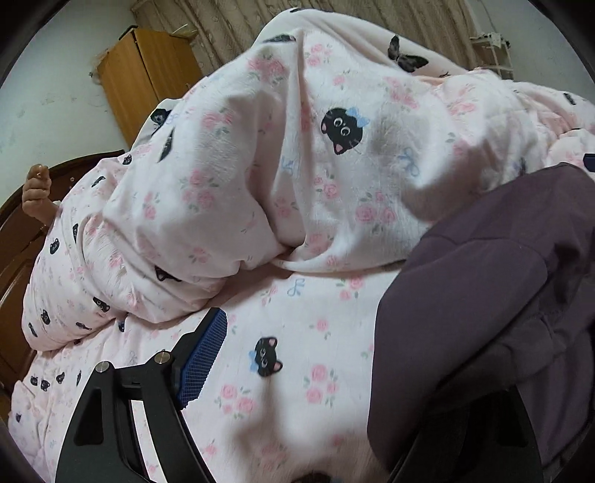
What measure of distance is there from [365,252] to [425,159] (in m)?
0.085

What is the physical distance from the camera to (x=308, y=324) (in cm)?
17.4

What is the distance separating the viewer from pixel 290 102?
0.150 metres

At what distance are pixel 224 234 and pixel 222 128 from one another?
0.290ft

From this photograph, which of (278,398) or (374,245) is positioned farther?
(374,245)

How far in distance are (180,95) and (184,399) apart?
162.4cm

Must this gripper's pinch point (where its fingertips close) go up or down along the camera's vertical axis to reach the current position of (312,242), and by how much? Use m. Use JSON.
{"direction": "up", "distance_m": 0.043}

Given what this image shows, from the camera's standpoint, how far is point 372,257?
0.175m

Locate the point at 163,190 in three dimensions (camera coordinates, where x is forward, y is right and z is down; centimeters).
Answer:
(16.3, -11.4, -5.1)

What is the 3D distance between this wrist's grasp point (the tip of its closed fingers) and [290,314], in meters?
0.058

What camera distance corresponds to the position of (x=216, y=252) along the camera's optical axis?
19.5 centimetres

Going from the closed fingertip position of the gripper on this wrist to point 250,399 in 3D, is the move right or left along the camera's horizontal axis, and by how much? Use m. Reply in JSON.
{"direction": "left", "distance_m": 0.036}

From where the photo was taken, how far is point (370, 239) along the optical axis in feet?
0.555

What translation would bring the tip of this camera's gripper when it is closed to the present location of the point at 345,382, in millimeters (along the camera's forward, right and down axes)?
(0, 31, 52)

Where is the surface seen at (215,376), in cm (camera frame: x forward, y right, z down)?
(16.2, -7.0, 10.6)

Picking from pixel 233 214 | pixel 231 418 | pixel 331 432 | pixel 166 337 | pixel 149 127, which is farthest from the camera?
pixel 149 127

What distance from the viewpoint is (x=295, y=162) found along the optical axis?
172 millimetres

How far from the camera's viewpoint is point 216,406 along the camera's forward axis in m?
0.141

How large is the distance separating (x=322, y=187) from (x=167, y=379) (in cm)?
16.1

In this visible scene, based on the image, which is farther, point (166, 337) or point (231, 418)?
point (166, 337)

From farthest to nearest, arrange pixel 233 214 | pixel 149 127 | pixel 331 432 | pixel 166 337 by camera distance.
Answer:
pixel 149 127 → pixel 166 337 → pixel 233 214 → pixel 331 432

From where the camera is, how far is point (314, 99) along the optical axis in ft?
0.489

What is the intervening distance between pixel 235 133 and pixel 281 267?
5.14 inches

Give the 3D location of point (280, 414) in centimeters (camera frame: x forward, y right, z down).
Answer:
(12.6, -1.3, 11.0)

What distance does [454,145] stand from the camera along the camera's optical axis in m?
0.121

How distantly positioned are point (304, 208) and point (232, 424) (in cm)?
18.4

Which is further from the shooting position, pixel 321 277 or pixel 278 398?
pixel 321 277
